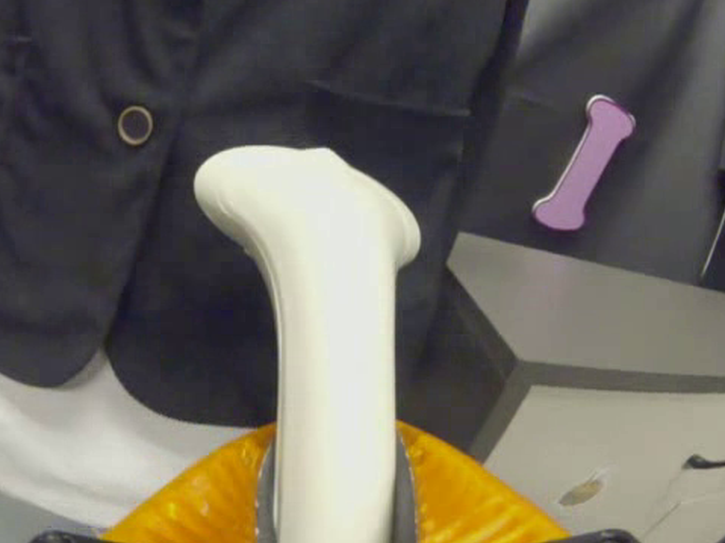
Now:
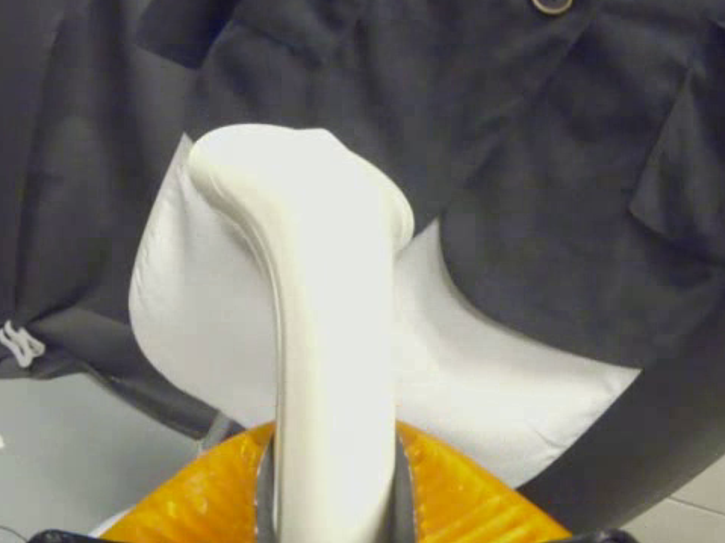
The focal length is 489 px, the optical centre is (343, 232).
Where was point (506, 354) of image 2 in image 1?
[227, 442]
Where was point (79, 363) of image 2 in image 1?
out of view
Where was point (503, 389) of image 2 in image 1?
hidden
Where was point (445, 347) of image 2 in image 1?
[174, 446]
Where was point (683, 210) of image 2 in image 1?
hidden
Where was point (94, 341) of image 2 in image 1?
out of view
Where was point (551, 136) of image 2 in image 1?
[174, 261]
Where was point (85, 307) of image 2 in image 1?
out of view
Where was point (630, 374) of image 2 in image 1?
hidden
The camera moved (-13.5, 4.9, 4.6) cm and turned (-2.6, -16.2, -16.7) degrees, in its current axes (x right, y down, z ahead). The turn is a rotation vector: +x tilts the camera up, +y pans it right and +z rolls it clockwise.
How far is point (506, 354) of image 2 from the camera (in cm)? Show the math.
Same point in image 1: (227, 442)
Lens distortion: too large to triangulate
Depth by eye ≈ 27.9 cm
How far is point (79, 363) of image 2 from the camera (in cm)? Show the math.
Same point in image 1: out of view, so can't triangulate
Depth by eye ≈ 119.8 cm
